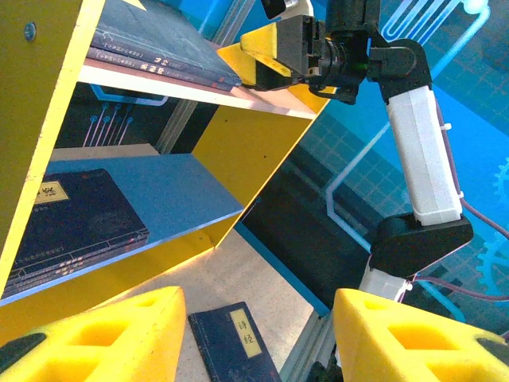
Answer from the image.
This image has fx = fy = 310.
### Measured only along the gripper's pointing direction, how far away from the fingertips is the dark cover at (83, 220)? (Unit: cm)
26.2

### Would you need to slide right to line up with the dark cover at (83, 220)?
no

